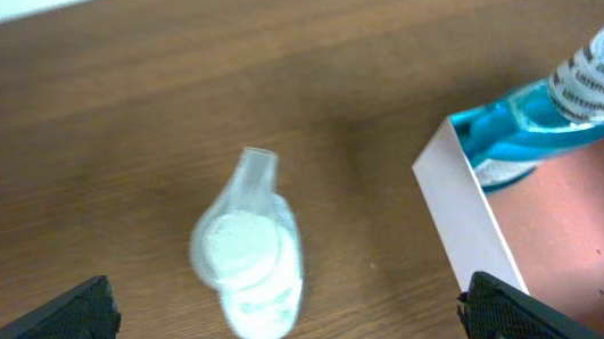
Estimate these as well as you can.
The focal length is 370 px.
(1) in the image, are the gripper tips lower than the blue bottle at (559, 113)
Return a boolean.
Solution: True
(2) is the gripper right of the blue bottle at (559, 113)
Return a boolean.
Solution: False
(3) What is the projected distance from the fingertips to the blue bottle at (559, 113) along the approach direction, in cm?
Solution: 9.7
